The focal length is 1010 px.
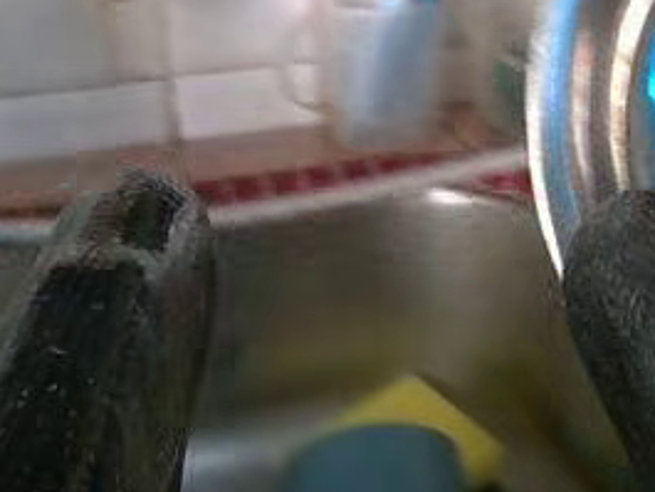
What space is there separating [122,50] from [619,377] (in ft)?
1.55

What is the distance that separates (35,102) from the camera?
52.7cm

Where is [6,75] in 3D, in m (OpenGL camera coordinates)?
(-0.170, 0.090, -0.516)

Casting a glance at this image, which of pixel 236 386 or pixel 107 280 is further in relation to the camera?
pixel 236 386

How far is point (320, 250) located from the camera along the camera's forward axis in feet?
1.66

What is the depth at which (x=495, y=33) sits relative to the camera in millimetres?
480

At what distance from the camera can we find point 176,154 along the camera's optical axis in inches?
21.17

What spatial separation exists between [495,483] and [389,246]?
12.9 centimetres

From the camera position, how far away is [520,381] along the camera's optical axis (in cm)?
51.6

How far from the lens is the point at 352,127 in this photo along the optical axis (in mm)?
521

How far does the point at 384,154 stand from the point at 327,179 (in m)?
0.04

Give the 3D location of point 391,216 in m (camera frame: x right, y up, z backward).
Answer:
(0.032, 0.015, -0.505)

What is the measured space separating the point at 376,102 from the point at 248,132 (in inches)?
3.51

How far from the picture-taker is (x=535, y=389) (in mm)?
503

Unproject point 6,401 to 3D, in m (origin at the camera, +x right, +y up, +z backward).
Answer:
(-0.020, -0.010, -0.063)

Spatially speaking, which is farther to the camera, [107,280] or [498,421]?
[498,421]

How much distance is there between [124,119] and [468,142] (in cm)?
18.8

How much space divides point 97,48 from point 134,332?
18.90 inches

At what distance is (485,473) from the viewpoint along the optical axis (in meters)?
0.51

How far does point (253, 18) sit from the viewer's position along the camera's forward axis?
1.770ft
